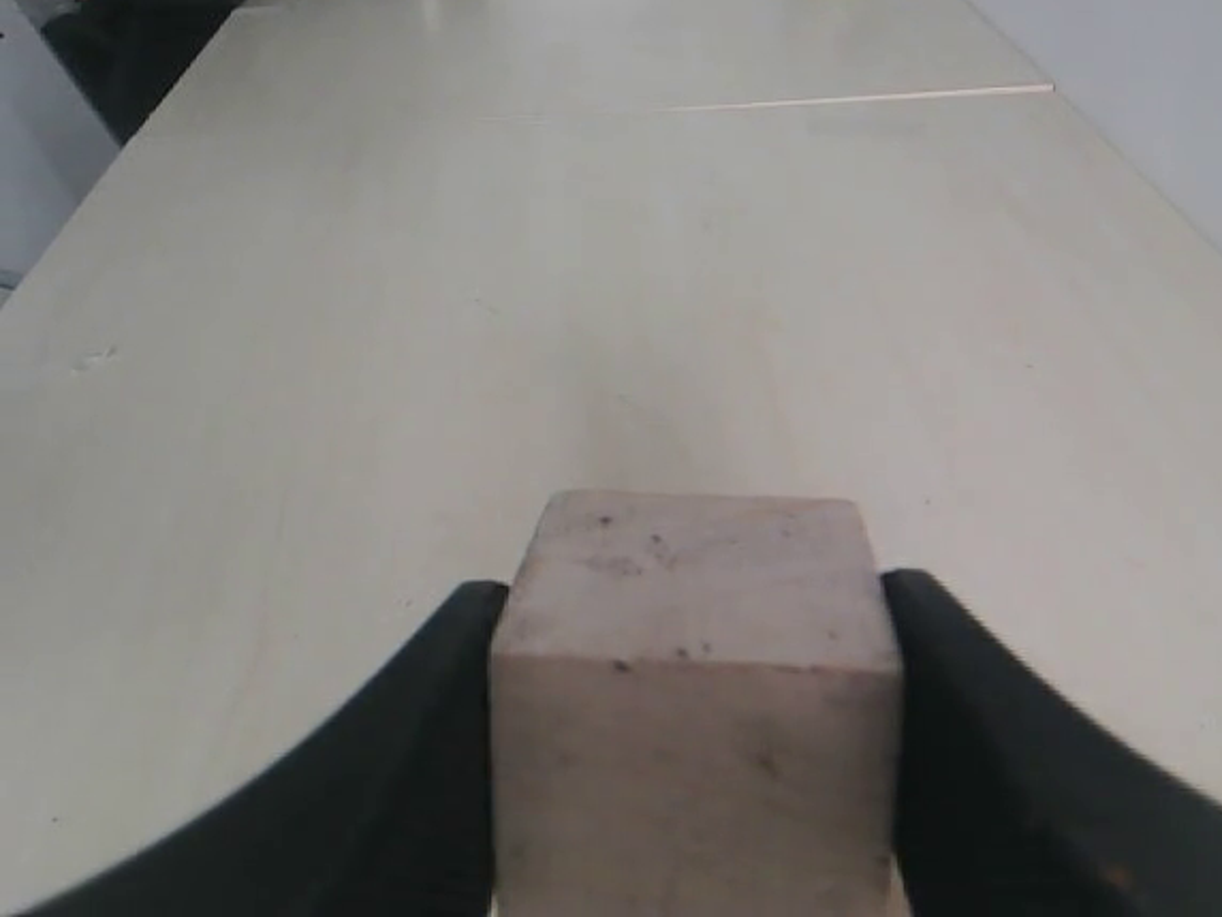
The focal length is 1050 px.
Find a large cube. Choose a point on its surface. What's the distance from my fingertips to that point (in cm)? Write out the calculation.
Where the fingertips would meet: pixel (693, 658), depth ~ 12.0 cm
Large cube: pixel (695, 676), depth ~ 9.9 cm
Ahead = object depth - fingertip depth = 9.9 - 12.0 = -2.1 cm
Right of the fingertips ~ 0.0 cm
Down from the fingertips ~ -0.4 cm
Total distance = sqrt(ahead**2 + right**2 + down**2) = sqrt((-2.1)**2 + 0.0**2 + (-0.4)**2) = 2.1 cm
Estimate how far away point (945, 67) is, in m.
0.855
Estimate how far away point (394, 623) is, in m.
0.410
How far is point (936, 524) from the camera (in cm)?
44.8
